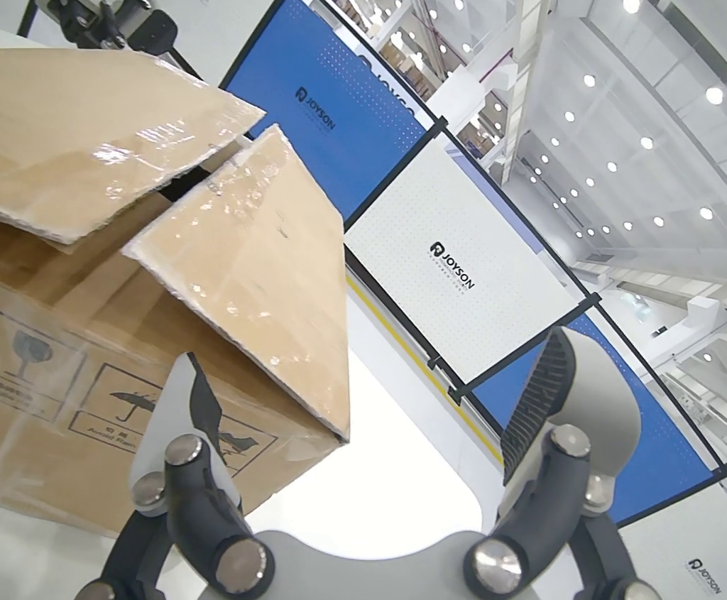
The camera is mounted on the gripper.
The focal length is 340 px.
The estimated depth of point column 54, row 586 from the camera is seventeen centimetres.
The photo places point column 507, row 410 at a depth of two hundred thirty-seven centimetres.
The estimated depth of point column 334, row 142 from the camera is two hundred fifty-six centimetres.
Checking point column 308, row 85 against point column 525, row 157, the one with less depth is point column 308, row 85.
